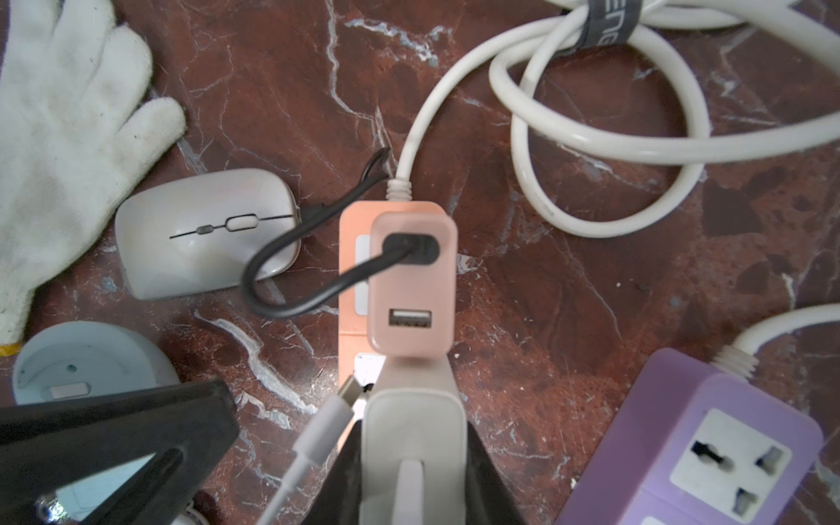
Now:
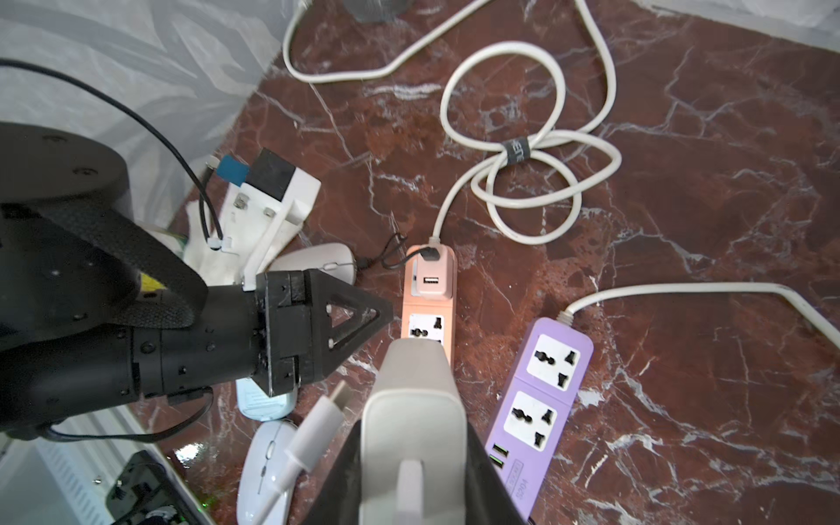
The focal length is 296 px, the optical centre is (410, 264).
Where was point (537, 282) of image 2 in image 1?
[673, 279]
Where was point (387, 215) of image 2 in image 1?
[369, 116]
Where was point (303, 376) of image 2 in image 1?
moved
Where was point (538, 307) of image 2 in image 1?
[670, 328]
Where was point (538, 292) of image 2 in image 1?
[673, 299]
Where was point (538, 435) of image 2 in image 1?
out of view
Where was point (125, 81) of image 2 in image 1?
out of view
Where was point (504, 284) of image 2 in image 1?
[607, 279]
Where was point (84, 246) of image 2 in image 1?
moved
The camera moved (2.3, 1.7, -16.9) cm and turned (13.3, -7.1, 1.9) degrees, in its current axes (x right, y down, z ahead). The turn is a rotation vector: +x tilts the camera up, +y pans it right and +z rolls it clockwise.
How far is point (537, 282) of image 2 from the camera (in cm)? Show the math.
Same point in image 1: (673, 279)
Lens distortion: small
With the camera's turn undone = (673, 279) rotated by (-13.3, 7.1, -1.9) degrees = (762, 346)
Disparity in x = 762 - 537 = 225 px
Pixels from centre = 762 - 410 = 352 px
Depth = (focal length · move right - pixels from centre · move ahead) / disparity = (296 · 2.3 - 352 · (-16.9)) / 225 = (680.8 - (-5948.8)) / 225 = 6629.6 / 225 = 29.5 cm
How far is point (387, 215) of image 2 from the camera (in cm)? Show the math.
Same point in image 1: (369, 116)
Lens distortion: small, but non-square pixels can throw off triangulation
Depth by eye ≈ 34.6 cm
